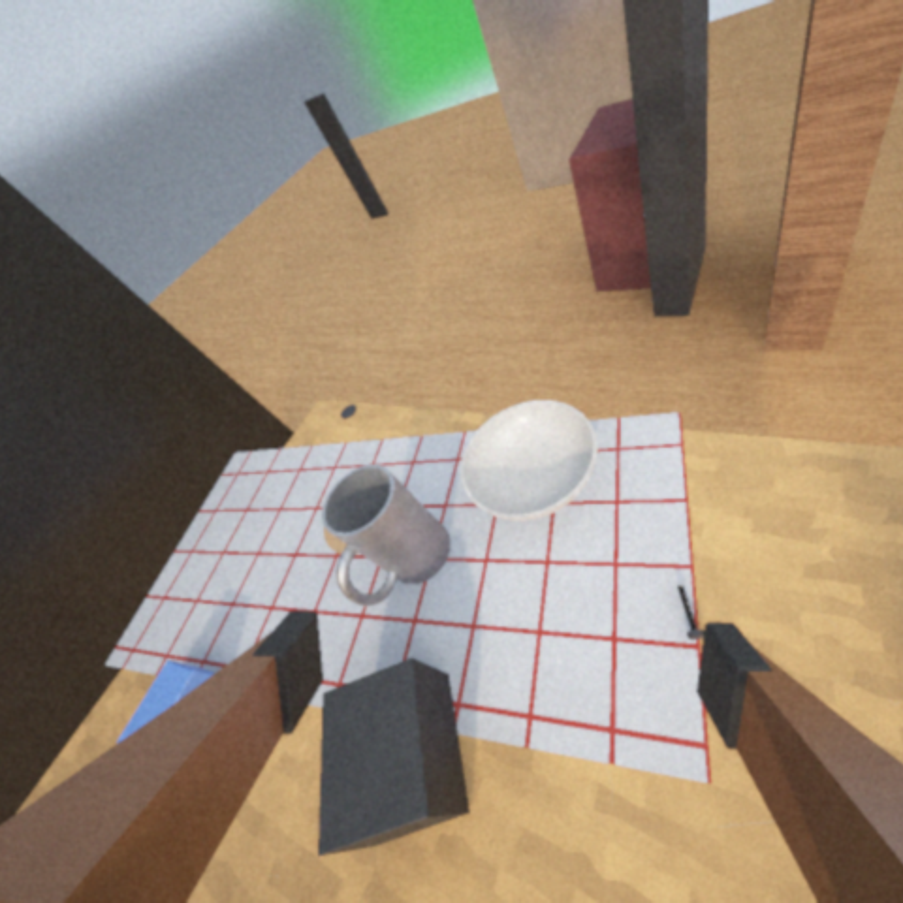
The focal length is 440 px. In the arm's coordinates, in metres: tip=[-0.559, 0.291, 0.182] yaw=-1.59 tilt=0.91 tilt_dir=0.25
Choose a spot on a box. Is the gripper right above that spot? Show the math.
Box: pixel (388, 759)
Where the gripper would land if it went straight down: (629, 738)
Gap right in the picture ~ -0.142 m
Gap up in the picture ~ -0.016 m
Picture right, in the arm's axes = (cos(yaw), sin(yaw)) = (cos(-1.59), sin(-1.59)) = (-0.019, -1.000)
Picture up, in the arm's axes = (-sin(yaw), cos(yaw)) = (1.000, -0.019)
Move = gap right * picture right + gap up * picture up = -0.142 * (-0.019, -1.000) + (-0.016) * (1.000, -0.019) = (-0.013, 0.142) m
New position = tip + move = (-0.559, 0.291) + (-0.013, 0.142) = (-0.572, 0.433) m
Distance to move = sqrt((-0.013)**2 + 0.142**2) = 0.143 m
Lined up (within 0.02 m)? 0.143 >= 0.02, so no
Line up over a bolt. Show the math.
Bolt: pixel (695, 629)
Where the gripper would land if it went straight down: (629, 738)
Gap right in the picture ~ 0.055 m
Gap up in the picture ~ 0.063 m
Picture right, in the arm's axes = (cos(yaw), sin(yaw)) = (cos(-1.59), sin(-1.59)) = (-0.019, -1.000)
Picture up, in the arm's axes = (-sin(yaw), cos(yaw)) = (1.000, -0.019)
Move = gap right * picture right + gap up * picture up = 0.055 * (-0.019, -1.000) + 0.063 * (1.000, -0.019) = (0.062, -0.056) m
New position = tip + move = (-0.559, 0.291) + (0.062, -0.056) = (-0.497, 0.235) m
Distance to move = sqrt(0.062**2 + (-0.056)**2) = 0.084 m
Lined up to begin with (within 0.02 m)? 0.084 >= 0.02, so no
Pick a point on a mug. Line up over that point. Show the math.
Mug: pixel (388, 537)
Where the gripper would land if it went straight down: (629, 738)
Gap right in the picture ~ -0.159 m
Gap up in the picture ~ 0.128 m
Picture right, in the arm's axes = (cos(yaw), sin(yaw)) = (cos(-1.59), sin(-1.59)) = (-0.019, -1.000)
Picture up, in the arm's axes = (-sin(yaw), cos(yaw)) = (1.000, -0.019)
Move = gap right * picture right + gap up * picture up = -0.159 * (-0.019, -1.000) + 0.128 * (1.000, -0.019) = (0.131, 0.157) m
New position = tip + move = (-0.559, 0.291) + (0.131, 0.157) = (-0.428, 0.448) m
Distance to move = sqrt(0.131**2 + 0.157**2) = 0.204 m
Lined up to begin with (within 0.02 m)? 0.204 >= 0.02, so no
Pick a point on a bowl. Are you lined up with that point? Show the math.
Bowl: pixel (529, 459)
Where the gripper would land if it went straight down: (629, 738)
Gap right in the picture ~ -0.065 m
Gap up in the picture ~ 0.239 m
Picture right, in the arm's axes = (cos(yaw), sin(yaw)) = (cos(-1.59), sin(-1.59)) = (-0.019, -1.000)
Picture up, in the arm's axes = (-sin(yaw), cos(yaw)) = (1.000, -0.019)
Move = gap right * picture right + gap up * picture up = -0.065 * (-0.019, -1.000) + 0.239 * (1.000, -0.019) = (0.240, 0.060) m
New position = tip + move = (-0.559, 0.291) + (0.240, 0.060) = (-0.319, 0.351) m
Distance to move = sqrt(0.240**2 + 0.060**2) = 0.247 m
Lined up (within 0.02 m)? 0.247 >= 0.02, so no
